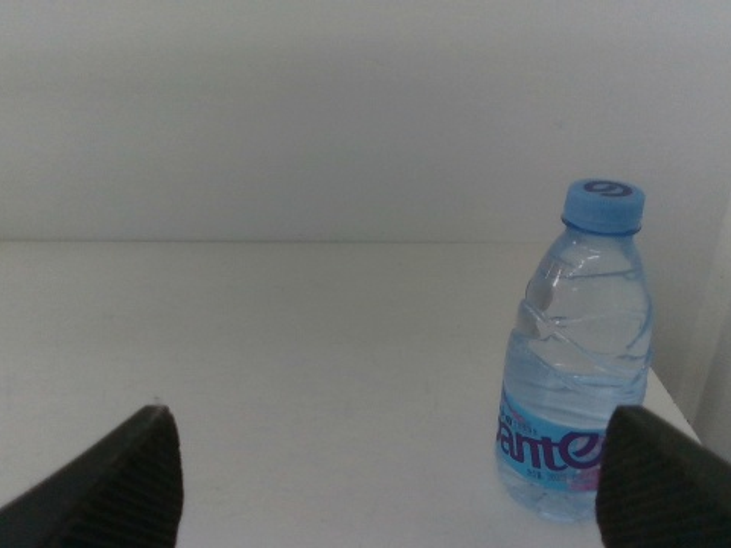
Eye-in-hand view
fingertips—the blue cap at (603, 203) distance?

19.0 centimetres

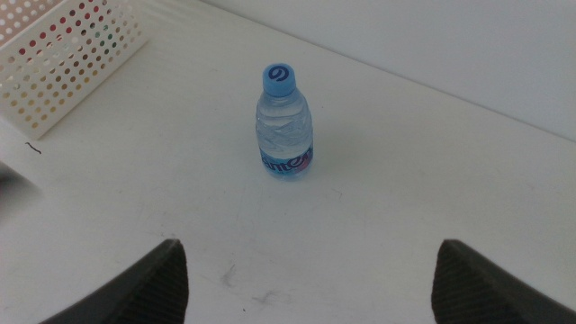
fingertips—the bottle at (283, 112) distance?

29.2 centimetres

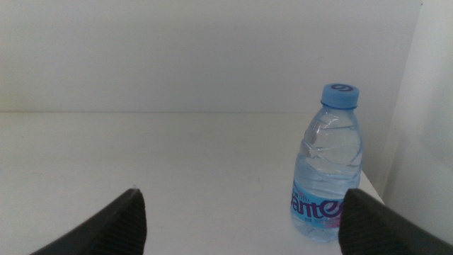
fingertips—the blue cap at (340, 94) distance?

19.0 centimetres

